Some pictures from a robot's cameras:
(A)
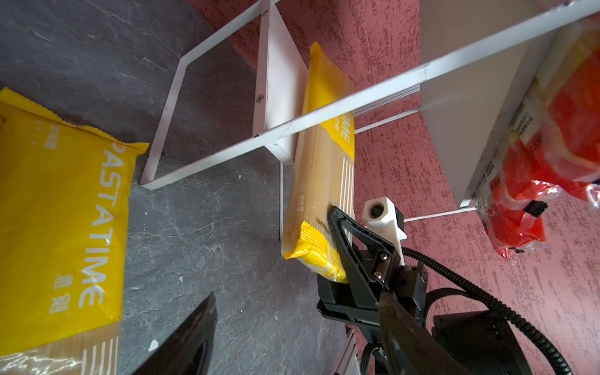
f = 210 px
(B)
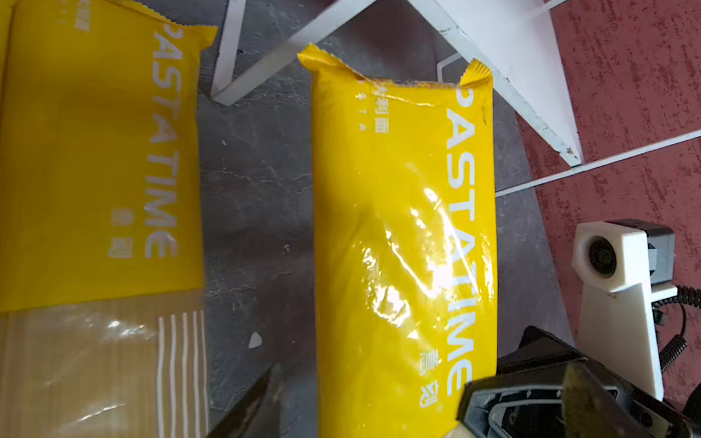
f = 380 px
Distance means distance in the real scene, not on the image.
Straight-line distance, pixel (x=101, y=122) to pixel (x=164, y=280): 0.076 m.
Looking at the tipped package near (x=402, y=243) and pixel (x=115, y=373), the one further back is pixel (x=115, y=373).
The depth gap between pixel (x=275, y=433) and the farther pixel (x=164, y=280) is 0.109 m.
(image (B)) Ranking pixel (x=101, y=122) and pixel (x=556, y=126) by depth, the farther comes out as pixel (x=556, y=126).
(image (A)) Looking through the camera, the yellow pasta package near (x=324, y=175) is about 0.194 m away.
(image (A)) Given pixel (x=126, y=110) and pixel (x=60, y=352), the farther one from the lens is pixel (x=126, y=110).
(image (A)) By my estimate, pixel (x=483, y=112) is 0.181 m from the camera.
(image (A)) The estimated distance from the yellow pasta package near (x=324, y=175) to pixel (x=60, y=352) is 0.217 m.
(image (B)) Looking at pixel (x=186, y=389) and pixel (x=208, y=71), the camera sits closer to pixel (x=186, y=389).
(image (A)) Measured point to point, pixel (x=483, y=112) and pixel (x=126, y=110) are 0.353 m apart.
